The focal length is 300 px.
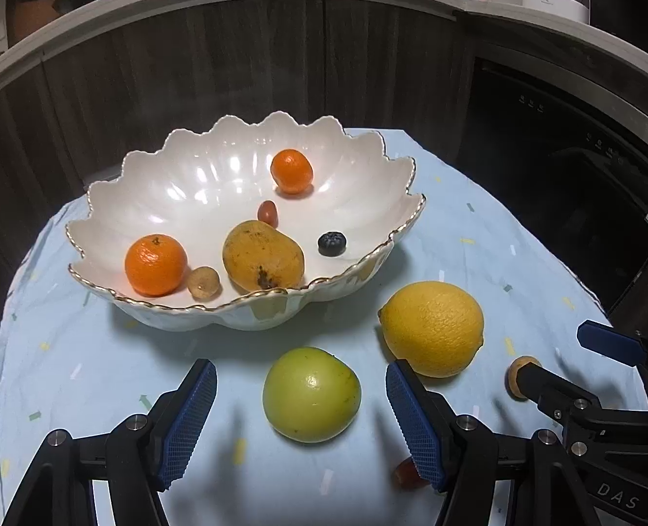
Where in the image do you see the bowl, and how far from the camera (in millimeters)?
[407,209], 199 millimeters

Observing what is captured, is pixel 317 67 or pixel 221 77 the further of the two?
pixel 317 67

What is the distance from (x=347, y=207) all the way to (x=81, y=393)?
0.270 m

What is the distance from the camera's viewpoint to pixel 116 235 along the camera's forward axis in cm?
21.3

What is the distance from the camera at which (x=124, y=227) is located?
22.6 centimetres

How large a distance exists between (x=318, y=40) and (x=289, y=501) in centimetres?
71.0

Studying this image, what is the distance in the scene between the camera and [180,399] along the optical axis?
3.15 inches

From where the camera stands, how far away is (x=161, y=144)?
0.544 metres

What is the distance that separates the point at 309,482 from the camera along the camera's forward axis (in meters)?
0.121

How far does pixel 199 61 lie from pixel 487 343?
25.20 inches

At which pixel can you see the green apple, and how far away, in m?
(311, 394), 0.121 m

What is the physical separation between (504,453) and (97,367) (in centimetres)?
23.3

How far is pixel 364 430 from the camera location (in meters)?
0.144

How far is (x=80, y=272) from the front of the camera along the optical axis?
136mm

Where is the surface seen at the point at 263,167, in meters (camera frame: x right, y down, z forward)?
(-0.066, -0.108, 0.319)

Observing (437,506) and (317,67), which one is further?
(317,67)

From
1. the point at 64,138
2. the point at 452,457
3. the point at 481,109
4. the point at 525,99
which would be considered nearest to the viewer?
the point at 452,457

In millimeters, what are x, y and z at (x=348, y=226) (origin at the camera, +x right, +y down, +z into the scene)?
(21, -32, 261)

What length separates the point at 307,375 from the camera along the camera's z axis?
126 mm
